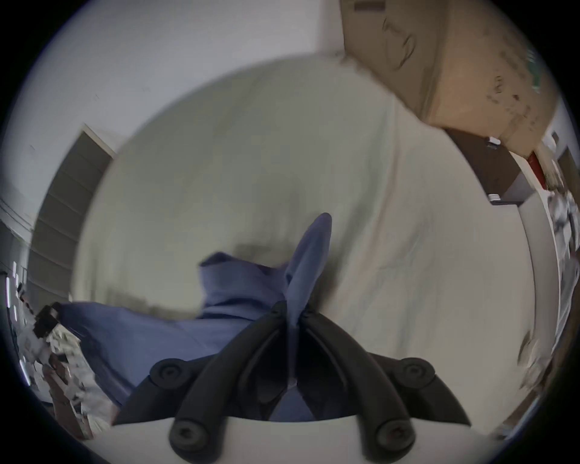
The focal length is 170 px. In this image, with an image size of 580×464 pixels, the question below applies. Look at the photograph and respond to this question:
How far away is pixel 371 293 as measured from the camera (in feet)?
0.451

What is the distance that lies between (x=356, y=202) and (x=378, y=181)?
4.1 centimetres

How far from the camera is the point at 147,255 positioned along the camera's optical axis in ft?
0.718

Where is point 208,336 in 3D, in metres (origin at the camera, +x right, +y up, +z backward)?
(-0.082, -0.107, -0.141)

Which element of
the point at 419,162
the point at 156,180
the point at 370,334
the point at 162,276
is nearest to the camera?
the point at 370,334

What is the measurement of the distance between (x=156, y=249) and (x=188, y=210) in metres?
0.084

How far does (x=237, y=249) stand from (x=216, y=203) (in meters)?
0.078

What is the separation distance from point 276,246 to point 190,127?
42.5 centimetres

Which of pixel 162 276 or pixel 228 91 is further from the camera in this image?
pixel 228 91

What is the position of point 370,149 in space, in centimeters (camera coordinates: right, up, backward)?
(10.7, 11.0, -19.5)

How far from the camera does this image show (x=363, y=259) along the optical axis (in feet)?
0.493

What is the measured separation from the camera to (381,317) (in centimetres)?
12.7

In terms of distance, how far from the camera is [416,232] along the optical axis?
0.146 meters

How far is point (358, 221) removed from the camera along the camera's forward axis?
0.165 metres

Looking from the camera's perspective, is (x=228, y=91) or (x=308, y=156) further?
(x=228, y=91)

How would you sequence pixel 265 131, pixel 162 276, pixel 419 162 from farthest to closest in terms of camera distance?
1. pixel 265 131
2. pixel 162 276
3. pixel 419 162

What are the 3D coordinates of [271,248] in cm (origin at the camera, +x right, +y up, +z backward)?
(-1.9, -1.7, -17.5)

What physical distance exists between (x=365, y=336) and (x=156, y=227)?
33.1 centimetres

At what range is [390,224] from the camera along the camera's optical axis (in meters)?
0.156

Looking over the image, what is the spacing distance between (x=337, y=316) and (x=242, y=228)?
0.137 metres

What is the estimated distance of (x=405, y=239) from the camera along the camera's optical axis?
147mm

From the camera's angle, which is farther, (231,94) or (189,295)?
(231,94)

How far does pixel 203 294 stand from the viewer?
17.2 centimetres
